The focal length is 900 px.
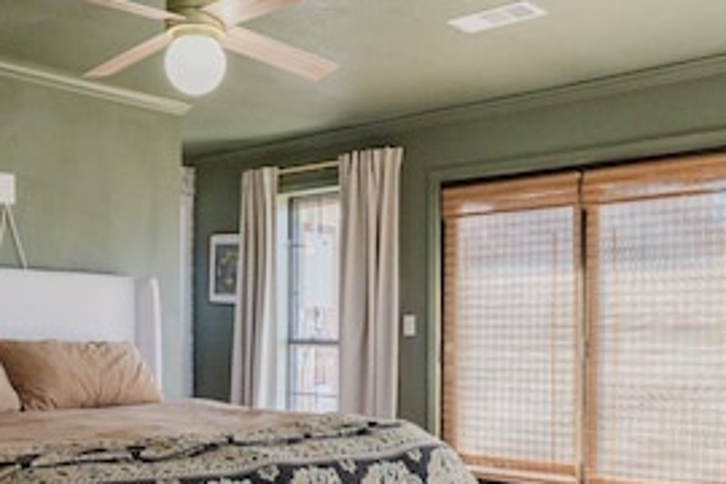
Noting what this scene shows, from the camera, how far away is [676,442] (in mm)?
4739

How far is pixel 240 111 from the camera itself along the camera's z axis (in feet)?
18.3

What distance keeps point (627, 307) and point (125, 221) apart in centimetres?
278

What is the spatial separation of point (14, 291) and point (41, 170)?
717 mm

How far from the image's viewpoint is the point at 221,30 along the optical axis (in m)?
3.09

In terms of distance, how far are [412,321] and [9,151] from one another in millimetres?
2627

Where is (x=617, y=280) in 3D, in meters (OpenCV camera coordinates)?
(1.31, 0.23, 5.01)

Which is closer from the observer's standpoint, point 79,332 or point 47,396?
point 47,396

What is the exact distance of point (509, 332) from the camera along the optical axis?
533cm

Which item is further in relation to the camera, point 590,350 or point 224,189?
point 224,189

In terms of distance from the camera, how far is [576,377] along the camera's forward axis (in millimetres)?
5058

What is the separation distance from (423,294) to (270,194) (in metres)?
1.40

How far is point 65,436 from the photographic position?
2778 mm

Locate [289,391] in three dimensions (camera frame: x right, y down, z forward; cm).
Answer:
(-55, 109, 645)

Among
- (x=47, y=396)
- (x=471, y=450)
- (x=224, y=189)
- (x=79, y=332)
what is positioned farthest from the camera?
(x=224, y=189)

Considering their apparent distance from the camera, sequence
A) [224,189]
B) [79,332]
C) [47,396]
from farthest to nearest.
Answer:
[224,189] → [79,332] → [47,396]

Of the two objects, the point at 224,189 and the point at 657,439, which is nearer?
the point at 657,439

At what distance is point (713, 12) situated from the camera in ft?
13.6

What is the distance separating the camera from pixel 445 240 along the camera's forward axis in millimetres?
5637

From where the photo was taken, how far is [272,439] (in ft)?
9.15

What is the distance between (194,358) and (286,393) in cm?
85

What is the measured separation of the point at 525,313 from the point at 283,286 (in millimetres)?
1890

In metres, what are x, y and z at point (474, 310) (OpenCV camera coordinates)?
(0.64, 0.42, 5.49)
